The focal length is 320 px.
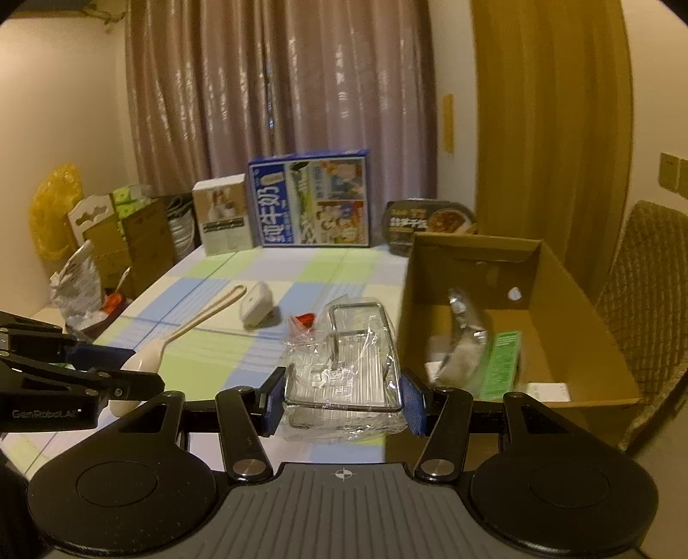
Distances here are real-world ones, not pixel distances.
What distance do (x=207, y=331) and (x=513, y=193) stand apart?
2.554 ft

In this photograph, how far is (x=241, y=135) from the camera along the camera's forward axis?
4.996 ft

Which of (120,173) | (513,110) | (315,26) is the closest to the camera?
(513,110)

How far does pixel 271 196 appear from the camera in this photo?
0.73 meters

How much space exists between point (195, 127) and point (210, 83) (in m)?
0.27

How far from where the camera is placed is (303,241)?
2.559 feet

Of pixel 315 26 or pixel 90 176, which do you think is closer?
pixel 315 26

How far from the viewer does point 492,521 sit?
0.04 metres

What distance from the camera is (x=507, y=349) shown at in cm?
30.8

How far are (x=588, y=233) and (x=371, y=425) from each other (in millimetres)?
961

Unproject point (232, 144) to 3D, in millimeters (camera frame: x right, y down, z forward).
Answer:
(-605, -840, 1555)

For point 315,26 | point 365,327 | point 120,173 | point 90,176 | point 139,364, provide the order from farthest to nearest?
point 120,173
point 90,176
point 315,26
point 139,364
point 365,327

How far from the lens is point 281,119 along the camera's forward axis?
1.44 meters

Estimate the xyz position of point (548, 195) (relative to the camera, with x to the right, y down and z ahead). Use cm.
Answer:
(55.2, -27.3, 70.2)

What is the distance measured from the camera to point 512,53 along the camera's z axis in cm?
53.4

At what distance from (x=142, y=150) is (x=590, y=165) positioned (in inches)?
90.40

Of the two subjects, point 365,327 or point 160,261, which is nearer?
point 365,327

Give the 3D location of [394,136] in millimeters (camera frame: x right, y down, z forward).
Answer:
(255, -780, 1417)

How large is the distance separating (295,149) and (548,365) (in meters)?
1.52

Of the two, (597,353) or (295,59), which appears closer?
(597,353)

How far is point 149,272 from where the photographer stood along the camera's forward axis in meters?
1.29

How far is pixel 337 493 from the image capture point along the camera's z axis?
51 mm

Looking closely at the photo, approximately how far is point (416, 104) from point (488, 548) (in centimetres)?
161.9
